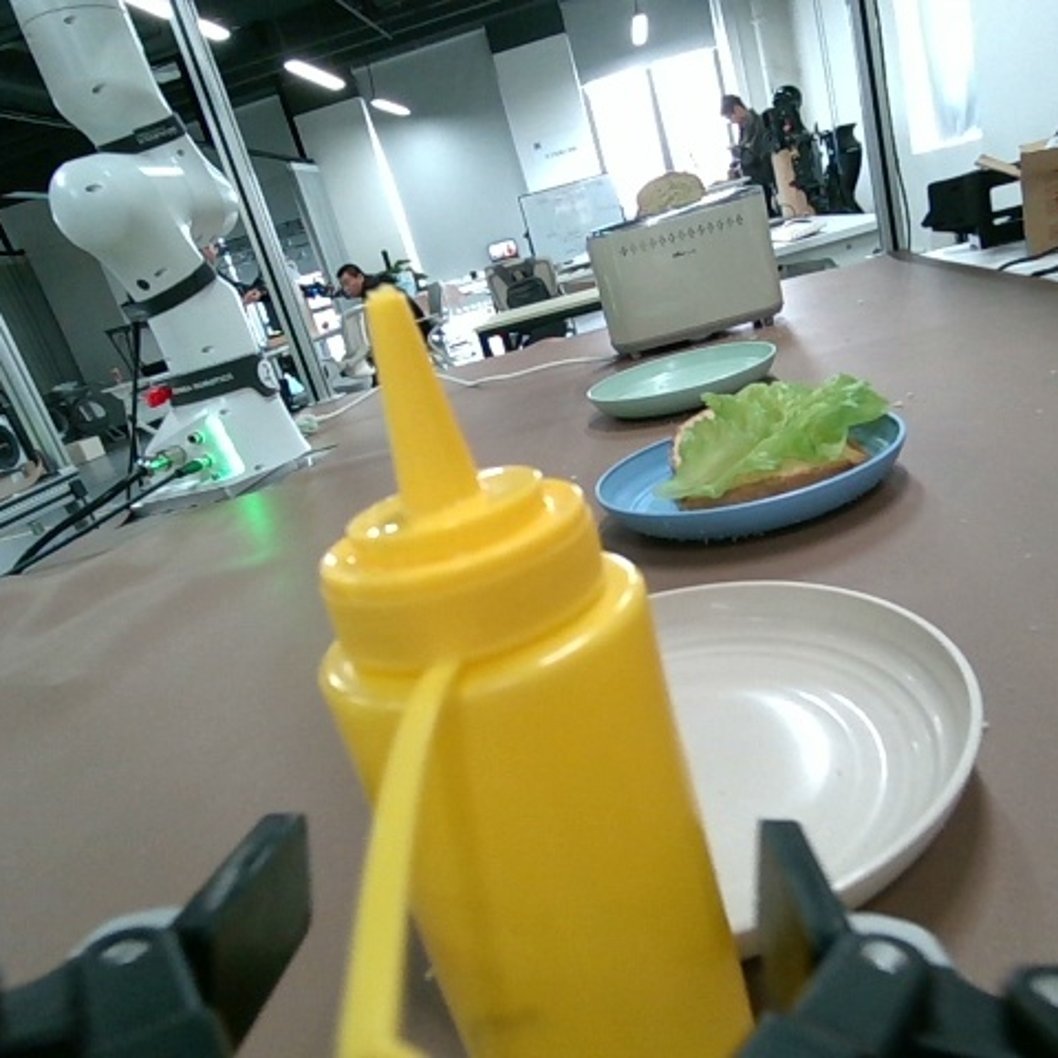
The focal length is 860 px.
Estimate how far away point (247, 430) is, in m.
1.069
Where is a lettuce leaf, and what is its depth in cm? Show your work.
Location: (763, 428)
Opposite edges: (680, 455), (876, 393)
Span in the image = √((876 - 680)² + (455 - 393)²) = 206 px
True span ≈ 13.4 cm
Distance = focal length × true span / span in the image = 860 × 13.4 / 206 = 55.9 cm
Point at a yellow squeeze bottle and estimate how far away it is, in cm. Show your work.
Location: (563, 891)
Opposite edges: (323, 689), (660, 667)
Span in the image = √((660 - 323)² + (689 - 667)²) = 338 px
True span ≈ 4.4 cm
Distance = focal length × true span / span in the image = 860 × 4.4 / 338 = 11.2 cm
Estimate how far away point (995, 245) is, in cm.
135.7
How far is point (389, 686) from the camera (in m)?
0.103
